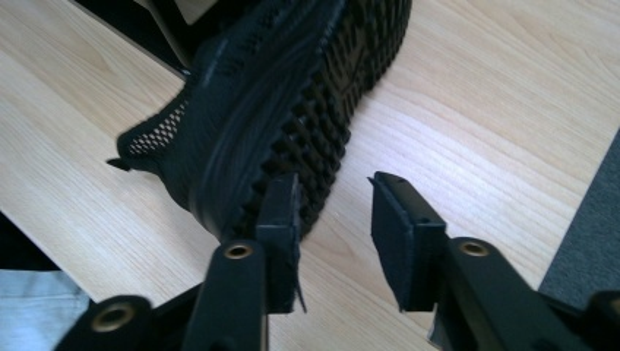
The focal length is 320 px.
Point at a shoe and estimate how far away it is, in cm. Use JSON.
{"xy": [250, 126], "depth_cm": 14.0}
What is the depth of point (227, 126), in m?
0.145
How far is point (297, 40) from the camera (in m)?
0.153
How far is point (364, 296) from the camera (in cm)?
19.1
